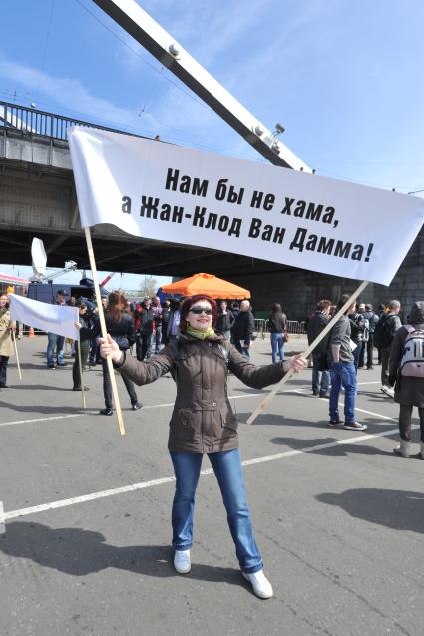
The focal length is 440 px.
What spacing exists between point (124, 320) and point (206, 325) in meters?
4.00

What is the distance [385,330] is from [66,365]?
8389mm

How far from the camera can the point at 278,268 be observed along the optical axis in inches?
1298

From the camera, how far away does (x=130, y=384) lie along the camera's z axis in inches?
268

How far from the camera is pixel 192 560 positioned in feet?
9.31

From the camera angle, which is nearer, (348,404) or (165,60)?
(348,404)

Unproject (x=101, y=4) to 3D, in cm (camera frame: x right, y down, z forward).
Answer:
(-525, -1488, 2064)

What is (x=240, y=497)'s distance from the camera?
262 cm

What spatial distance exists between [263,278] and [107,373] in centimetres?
3131

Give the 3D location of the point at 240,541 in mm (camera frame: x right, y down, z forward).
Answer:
(172, 1331, 2586)

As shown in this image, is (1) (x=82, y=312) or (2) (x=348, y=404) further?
(1) (x=82, y=312)

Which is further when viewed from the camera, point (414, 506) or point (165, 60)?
point (165, 60)

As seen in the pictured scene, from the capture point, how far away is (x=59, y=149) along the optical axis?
1463 centimetres

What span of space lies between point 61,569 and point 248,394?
6.28 metres

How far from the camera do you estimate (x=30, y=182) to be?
1633 cm

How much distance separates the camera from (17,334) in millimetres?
20406

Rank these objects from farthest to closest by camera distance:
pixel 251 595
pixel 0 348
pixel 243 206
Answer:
1. pixel 0 348
2. pixel 243 206
3. pixel 251 595

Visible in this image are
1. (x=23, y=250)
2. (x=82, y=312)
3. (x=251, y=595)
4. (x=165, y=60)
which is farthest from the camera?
(x=23, y=250)

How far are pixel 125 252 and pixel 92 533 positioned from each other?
2466 centimetres

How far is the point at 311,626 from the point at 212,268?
33.3 metres

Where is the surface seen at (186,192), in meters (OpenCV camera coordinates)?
(-0.19, -0.91, 3.16)

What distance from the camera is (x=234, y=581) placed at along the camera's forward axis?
2637mm

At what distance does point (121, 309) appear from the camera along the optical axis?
255 inches
